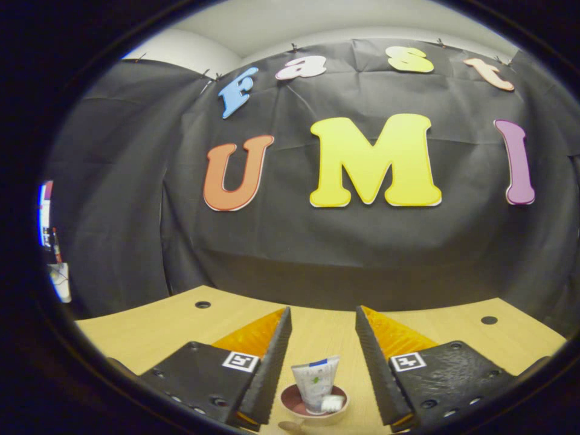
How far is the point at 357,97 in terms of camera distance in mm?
506

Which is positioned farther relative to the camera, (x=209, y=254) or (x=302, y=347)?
(x=209, y=254)

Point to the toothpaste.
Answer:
[315, 379]

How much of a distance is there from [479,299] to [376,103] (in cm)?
79.6

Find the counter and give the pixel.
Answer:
(137, 338)

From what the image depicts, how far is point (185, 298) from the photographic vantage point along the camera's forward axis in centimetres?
60.8

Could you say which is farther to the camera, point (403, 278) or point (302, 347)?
point (403, 278)

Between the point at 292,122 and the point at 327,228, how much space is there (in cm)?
42.3

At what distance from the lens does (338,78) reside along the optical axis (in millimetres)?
542

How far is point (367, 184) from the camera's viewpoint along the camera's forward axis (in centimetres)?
47.6

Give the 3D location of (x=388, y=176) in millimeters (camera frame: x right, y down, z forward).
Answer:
(256, -128, 454)

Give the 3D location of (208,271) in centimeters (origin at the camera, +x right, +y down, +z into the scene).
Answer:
(-33.2, 23.6, 70.1)

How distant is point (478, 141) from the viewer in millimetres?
312

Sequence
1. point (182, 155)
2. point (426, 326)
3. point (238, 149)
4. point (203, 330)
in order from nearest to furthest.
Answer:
point (426, 326)
point (203, 330)
point (238, 149)
point (182, 155)

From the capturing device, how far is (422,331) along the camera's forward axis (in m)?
0.313

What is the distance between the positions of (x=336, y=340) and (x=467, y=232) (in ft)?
1.493

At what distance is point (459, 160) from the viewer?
352 mm

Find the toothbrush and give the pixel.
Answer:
(332, 403)

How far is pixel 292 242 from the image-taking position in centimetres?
54.3

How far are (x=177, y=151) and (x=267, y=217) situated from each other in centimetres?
65.7
